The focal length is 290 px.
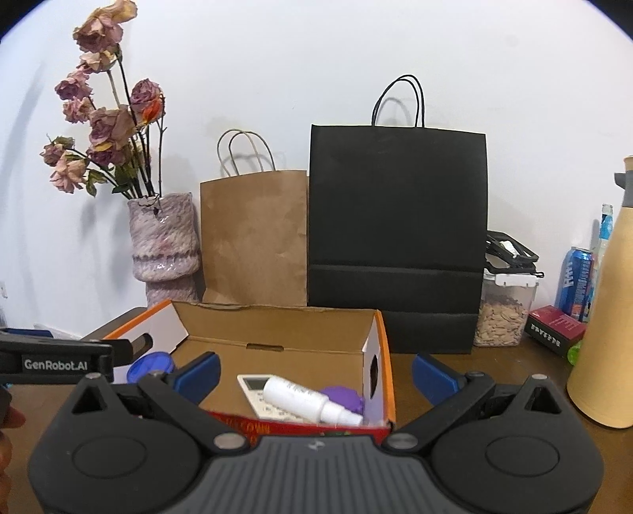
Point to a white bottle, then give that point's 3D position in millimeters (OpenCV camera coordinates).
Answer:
[304, 399], at (-12, 104, 254)

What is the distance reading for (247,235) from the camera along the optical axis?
0.46 metres

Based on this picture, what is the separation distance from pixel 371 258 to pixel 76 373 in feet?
1.18

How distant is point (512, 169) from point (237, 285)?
539 millimetres

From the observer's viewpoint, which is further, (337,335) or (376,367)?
(337,335)

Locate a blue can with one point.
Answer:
(576, 276)

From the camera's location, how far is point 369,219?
0.39 m

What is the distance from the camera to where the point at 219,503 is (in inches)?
1.45

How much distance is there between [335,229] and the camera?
395mm

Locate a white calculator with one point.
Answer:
[256,389]

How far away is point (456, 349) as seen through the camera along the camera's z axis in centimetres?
40.1

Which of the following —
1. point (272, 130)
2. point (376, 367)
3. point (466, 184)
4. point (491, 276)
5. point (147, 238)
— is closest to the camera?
point (376, 367)

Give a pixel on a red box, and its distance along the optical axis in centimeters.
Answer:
[555, 328], 36.9 centimeters

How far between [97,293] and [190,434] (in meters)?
0.84

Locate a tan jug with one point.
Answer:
(605, 328)

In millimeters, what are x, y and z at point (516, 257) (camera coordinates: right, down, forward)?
(288, -41, 355)

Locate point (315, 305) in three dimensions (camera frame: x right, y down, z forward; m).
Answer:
(-0.002, 0.028, 0.424)

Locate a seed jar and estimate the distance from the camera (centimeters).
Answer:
(504, 312), 38.9 centimeters

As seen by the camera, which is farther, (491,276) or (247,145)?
(247,145)

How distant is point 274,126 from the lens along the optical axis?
0.47 m

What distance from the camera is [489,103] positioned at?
0.39m

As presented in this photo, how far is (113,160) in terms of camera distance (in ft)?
1.12

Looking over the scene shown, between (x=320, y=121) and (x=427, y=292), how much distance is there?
33.6cm
